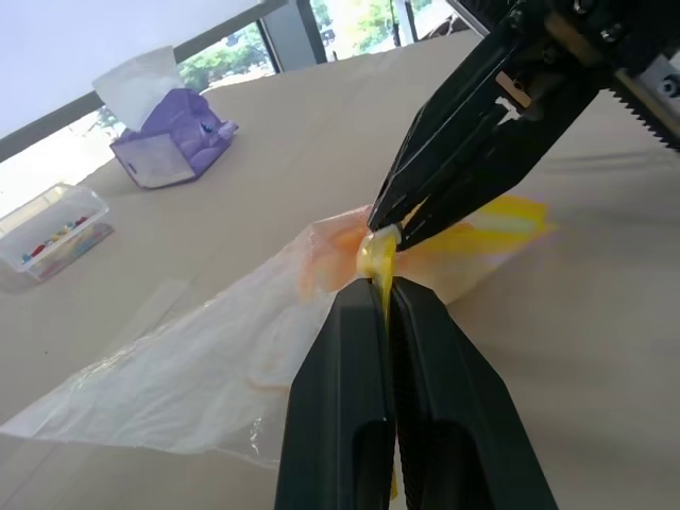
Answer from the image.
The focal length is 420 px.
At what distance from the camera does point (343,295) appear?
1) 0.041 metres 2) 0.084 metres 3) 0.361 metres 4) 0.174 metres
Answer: 2)
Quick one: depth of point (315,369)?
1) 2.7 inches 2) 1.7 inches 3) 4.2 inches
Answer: 1)
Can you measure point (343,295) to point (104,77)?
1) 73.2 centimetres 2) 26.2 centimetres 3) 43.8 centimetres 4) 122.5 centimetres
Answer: 3)
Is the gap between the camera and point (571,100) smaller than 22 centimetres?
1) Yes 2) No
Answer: 1)
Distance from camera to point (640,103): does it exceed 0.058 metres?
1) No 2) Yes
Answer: 2)
